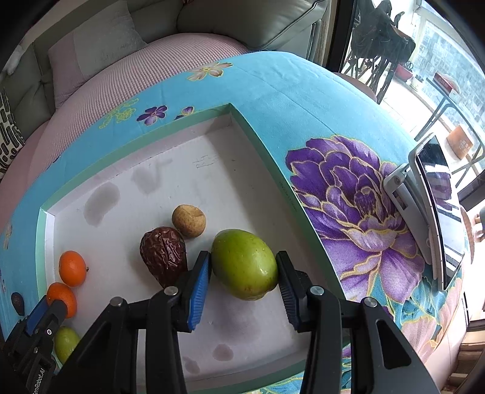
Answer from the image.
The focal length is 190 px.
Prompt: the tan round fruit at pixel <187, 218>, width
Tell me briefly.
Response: I'd put it at 27 mm.

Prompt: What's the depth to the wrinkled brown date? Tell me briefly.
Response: Somewhere near 118 mm.

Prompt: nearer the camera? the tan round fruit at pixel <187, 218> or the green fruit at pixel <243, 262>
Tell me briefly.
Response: It's the green fruit.

